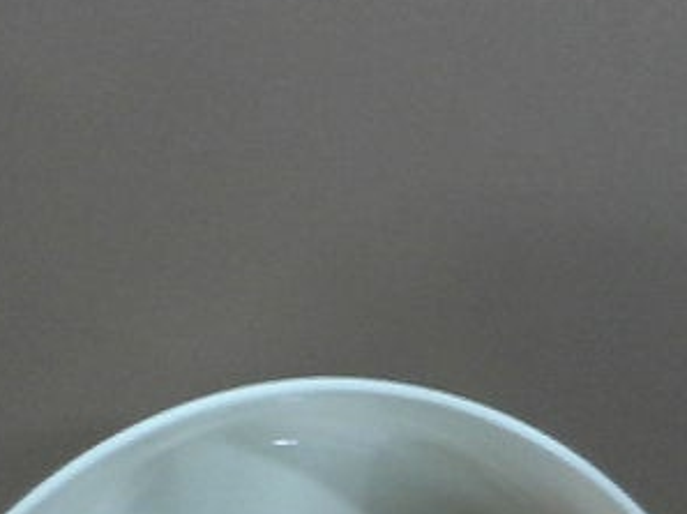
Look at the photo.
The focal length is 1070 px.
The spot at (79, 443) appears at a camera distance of 19 cm.
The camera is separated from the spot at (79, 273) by 19 cm.
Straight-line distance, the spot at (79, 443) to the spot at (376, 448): 5 cm.
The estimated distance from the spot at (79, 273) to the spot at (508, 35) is 9 cm.
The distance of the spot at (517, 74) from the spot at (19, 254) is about 9 cm.
